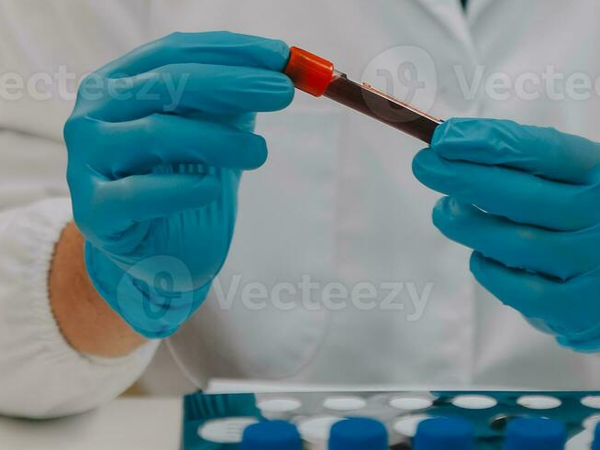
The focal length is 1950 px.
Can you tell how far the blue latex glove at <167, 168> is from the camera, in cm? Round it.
81
